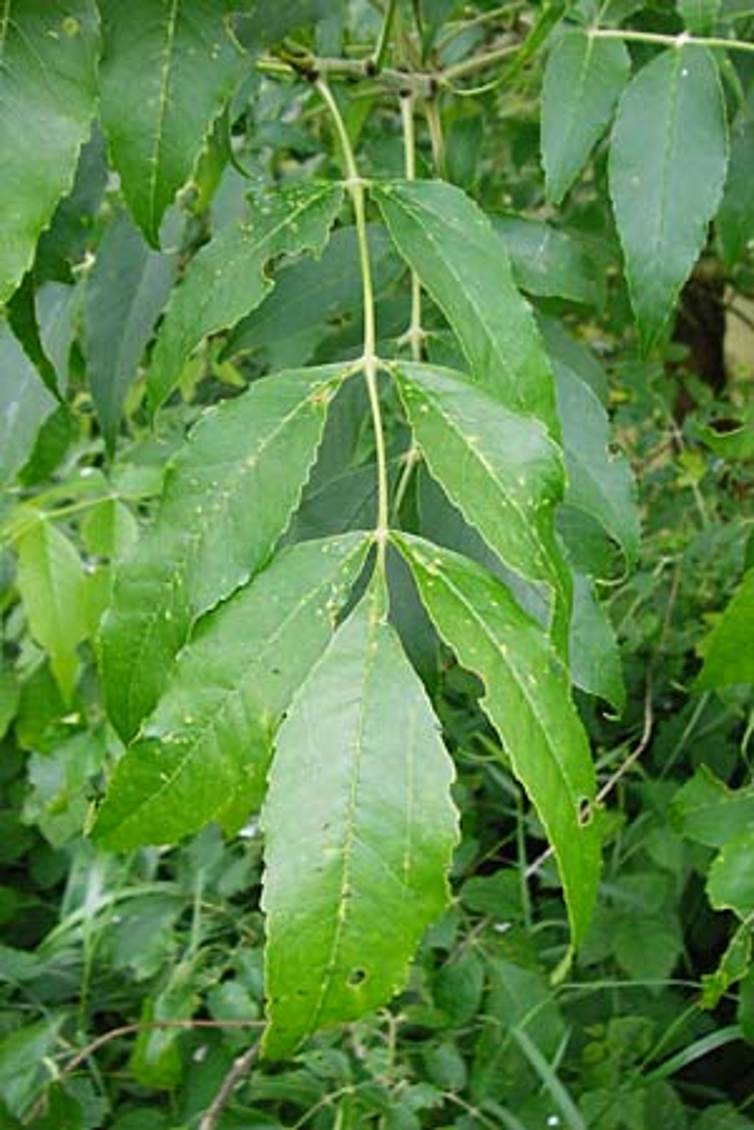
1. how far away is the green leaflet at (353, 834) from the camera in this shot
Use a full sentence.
The distance from the camera to the green leaflet at (353, 834) is 46.7 cm.
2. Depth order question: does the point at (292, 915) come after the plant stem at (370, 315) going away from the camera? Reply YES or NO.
NO.
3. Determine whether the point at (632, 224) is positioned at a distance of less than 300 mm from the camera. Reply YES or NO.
NO.
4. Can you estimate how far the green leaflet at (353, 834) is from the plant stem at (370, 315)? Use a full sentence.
Measured point to point, the plant stem at (370, 315) and the green leaflet at (353, 834) are 17.0 cm apart.
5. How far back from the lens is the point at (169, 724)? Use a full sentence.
The distance between the lens and the point at (169, 724) is 50.3 cm.
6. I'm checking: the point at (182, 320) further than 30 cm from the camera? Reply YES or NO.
YES.
